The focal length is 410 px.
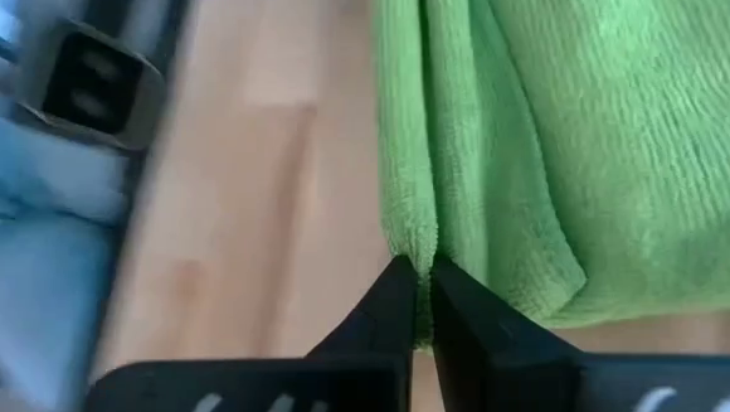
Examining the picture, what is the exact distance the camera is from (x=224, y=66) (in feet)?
0.601

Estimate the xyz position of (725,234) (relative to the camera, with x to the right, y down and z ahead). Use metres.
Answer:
(0.083, 0.007, 0.090)

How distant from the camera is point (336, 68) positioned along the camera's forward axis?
0.504ft

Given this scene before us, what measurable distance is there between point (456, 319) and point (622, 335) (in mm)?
56

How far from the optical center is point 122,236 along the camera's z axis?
19.3 cm

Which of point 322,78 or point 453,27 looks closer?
point 453,27

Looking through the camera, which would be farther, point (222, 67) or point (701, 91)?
point (222, 67)

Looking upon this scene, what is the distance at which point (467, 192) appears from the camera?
0.366 ft

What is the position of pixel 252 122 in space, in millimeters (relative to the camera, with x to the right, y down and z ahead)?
(-46, -34, 168)

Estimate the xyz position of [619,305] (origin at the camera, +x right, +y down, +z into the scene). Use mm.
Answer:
(62, 24, 97)

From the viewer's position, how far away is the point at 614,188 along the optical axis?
101 mm

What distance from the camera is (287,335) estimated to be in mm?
140

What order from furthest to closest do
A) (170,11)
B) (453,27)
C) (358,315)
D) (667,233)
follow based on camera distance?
(170,11)
(453,27)
(667,233)
(358,315)

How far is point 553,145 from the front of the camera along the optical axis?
11.1 centimetres

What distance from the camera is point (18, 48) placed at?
0.544 feet

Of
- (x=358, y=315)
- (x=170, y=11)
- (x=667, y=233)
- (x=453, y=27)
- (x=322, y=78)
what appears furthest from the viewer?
(x=170, y=11)

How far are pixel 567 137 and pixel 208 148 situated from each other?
0.141 m

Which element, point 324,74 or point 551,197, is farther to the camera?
point 324,74

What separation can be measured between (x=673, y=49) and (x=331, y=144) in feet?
0.344

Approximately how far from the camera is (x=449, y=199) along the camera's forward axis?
0.111 meters

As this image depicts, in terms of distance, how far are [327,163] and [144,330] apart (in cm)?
10.8

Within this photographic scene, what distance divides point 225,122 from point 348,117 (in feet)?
0.199

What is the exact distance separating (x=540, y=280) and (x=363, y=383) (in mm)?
81
